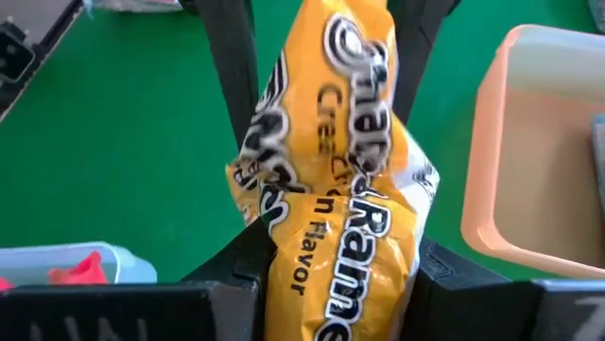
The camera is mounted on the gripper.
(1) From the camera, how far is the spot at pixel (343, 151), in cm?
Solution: Approximately 7.3 cm
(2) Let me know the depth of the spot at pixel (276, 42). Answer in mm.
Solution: Approximately 354 mm
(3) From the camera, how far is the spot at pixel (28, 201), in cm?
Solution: Approximately 30.2 cm
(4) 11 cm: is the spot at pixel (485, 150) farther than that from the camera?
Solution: Yes
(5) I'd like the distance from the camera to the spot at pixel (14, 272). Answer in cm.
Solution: Approximately 23.0 cm
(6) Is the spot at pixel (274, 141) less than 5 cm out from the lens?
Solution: No
